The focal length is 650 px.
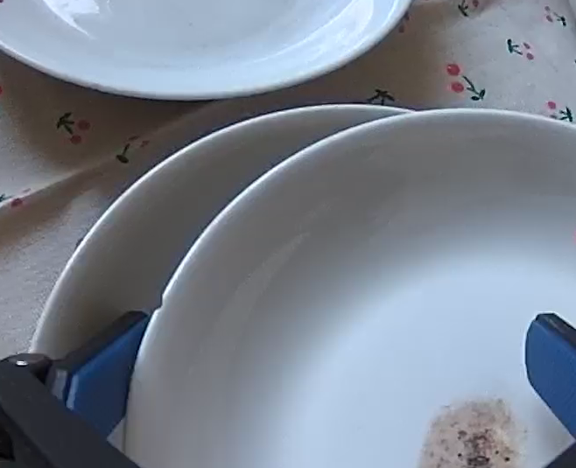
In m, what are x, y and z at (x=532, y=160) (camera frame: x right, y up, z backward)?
(0.067, 0.020, -0.170)

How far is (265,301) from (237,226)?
0.020m

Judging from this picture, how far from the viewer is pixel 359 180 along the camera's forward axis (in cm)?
16.0

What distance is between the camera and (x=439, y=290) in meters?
0.169

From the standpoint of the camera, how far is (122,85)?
0.170 m

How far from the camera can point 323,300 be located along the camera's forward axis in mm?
160

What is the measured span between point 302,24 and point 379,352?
4.99 inches

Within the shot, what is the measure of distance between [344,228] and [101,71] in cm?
8.5

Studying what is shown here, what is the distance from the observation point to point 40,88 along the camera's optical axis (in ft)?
0.659

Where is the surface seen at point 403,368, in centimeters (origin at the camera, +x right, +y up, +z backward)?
(2.9, -3.5, -16.2)

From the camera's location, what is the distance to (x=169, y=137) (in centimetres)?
20.4

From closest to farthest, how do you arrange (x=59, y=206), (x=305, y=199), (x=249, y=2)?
(x=305, y=199) < (x=59, y=206) < (x=249, y=2)

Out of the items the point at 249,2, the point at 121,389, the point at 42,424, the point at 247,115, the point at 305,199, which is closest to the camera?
the point at 42,424

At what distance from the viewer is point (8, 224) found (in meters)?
0.181

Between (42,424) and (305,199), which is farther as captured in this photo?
(305,199)

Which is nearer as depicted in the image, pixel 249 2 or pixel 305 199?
pixel 305 199

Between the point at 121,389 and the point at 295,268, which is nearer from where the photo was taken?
the point at 121,389

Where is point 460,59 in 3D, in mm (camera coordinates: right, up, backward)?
(68, 70, -248)

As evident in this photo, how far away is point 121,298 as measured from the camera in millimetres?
150

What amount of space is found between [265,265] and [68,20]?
126 millimetres

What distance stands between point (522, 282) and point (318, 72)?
8.4cm

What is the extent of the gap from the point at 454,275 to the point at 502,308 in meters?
0.016

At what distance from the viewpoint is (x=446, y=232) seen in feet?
0.560
